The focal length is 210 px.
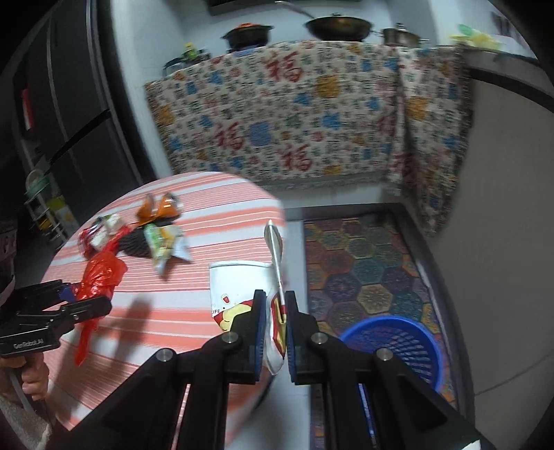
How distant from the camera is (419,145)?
52.4 cm

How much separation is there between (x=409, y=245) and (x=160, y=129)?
119.9 centimetres

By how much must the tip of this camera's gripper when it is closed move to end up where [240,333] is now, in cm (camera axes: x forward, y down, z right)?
(-4.8, 0.2, -1.4)

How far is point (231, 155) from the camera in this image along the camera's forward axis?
0.805 metres

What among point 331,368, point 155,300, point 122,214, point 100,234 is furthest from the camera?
point 122,214

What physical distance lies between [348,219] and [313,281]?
0.411m

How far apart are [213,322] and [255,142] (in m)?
0.711

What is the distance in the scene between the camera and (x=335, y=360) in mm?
64

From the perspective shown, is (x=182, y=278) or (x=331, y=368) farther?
(x=182, y=278)

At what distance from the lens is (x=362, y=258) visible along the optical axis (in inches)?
32.52

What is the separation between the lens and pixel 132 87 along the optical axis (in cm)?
54.3

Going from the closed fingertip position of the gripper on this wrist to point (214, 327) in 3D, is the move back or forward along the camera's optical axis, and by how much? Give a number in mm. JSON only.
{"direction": "forward", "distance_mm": 87}

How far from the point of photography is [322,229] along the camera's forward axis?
0.992 meters

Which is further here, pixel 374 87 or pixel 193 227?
pixel 374 87

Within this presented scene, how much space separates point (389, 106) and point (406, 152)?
18.5cm

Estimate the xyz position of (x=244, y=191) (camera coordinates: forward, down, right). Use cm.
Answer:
(42.9, -9.7, -5.7)

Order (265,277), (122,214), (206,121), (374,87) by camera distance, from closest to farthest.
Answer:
1. (265,277)
2. (122,214)
3. (374,87)
4. (206,121)

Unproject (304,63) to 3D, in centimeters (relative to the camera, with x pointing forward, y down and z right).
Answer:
(53.0, -59.1, 10.7)

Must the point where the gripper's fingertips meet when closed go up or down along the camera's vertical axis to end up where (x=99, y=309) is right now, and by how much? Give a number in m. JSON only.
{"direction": "down", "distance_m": 0.023}

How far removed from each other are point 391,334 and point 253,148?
77.2 centimetres

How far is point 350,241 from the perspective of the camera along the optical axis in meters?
0.909

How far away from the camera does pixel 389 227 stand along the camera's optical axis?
932 millimetres

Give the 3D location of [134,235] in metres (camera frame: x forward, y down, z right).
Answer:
(0.343, -0.008, -0.261)

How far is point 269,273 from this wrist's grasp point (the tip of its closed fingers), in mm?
20

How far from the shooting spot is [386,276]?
0.737 meters

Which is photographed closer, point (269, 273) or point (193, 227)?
point (269, 273)

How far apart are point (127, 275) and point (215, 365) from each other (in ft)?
1.061
